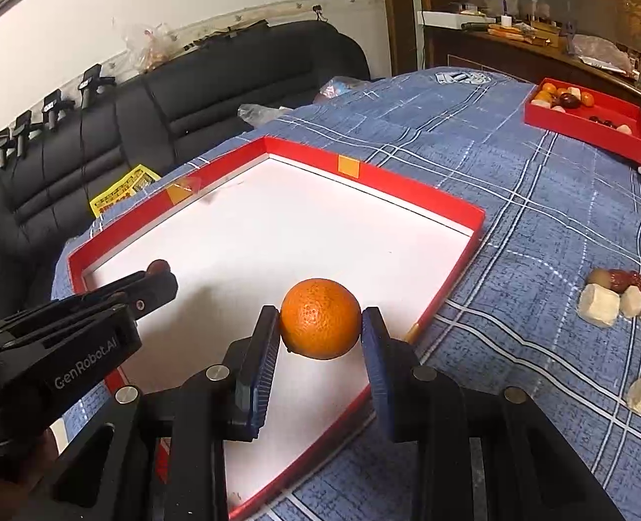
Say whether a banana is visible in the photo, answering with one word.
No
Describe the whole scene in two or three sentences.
A black gripper holds an orange between its two fingers above a white tray with a red rim, which rests on a blue patterned cloth. A smaller red tray with small round items sits at the upper right, and a few pale chunks and brown pieces lie on the cloth at the right. Behind the table are a black padded sofa and a dark wooden surface with assorted items on it.
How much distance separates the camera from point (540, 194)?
247 mm.
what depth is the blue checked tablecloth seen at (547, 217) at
225 mm.
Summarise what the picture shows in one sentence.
A black robotic gripper holds an orange over a red-rimmed white tray on a table covered with a blue patterned cloth, with a black sofa behind it.
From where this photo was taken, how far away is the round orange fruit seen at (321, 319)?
111 mm.
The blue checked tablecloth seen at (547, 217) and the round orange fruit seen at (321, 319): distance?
246 mm.
